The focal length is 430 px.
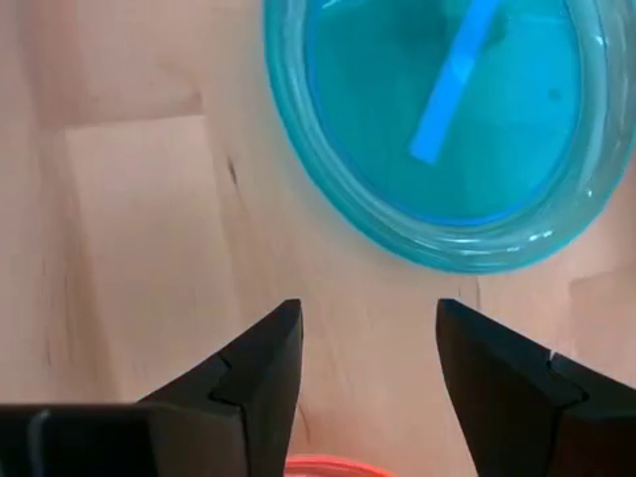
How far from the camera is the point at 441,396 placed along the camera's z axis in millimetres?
178

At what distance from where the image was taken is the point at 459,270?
0.172 metres

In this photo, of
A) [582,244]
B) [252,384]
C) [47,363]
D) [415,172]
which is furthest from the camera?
[582,244]

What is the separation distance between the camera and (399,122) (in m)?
0.165

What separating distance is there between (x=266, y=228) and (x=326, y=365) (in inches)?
2.21

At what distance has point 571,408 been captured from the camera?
0.184ft

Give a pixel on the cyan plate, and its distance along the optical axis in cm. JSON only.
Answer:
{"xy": [451, 121], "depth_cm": 17.0}

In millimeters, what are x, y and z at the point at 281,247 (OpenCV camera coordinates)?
(-13, 3, 155)

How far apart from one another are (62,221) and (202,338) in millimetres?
57

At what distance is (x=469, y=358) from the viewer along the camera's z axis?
0.280 feet

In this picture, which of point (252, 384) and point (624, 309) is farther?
point (624, 309)

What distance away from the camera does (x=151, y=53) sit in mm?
140

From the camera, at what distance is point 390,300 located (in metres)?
0.169

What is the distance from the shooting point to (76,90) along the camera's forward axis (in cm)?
13.4

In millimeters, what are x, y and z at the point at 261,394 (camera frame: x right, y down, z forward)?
(-9, 24, 66)

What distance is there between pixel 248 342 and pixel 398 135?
11.3 centimetres

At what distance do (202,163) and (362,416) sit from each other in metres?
0.113

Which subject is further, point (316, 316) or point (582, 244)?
point (582, 244)
